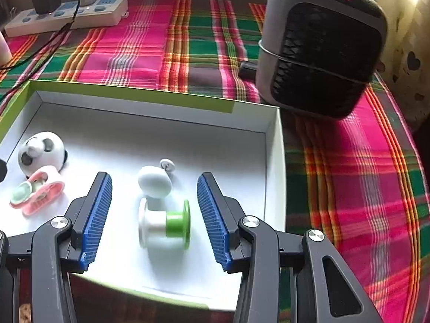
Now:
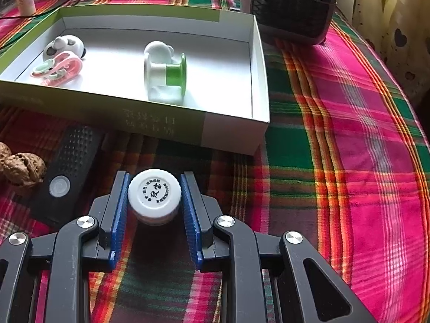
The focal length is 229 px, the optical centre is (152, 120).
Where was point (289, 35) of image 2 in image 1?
[312, 114]
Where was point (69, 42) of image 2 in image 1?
[47, 147]
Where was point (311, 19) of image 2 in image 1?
[342, 100]
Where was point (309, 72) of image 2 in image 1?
[329, 169]
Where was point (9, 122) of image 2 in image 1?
hidden
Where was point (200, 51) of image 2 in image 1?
[206, 158]
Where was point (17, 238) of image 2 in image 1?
on the gripper
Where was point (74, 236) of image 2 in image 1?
on the gripper
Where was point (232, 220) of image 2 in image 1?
on the gripper
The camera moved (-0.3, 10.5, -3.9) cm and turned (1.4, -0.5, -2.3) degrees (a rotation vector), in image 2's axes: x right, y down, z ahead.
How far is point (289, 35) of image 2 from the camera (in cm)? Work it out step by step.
Same point in image 1: (312, 114)
Lens distortion: too large to triangulate
Estimated depth ≈ 22.1 cm
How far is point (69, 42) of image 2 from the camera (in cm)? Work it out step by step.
Same point in image 1: (47, 147)
Lens distortion: too large to triangulate
Estimated depth ≈ 21.7 cm
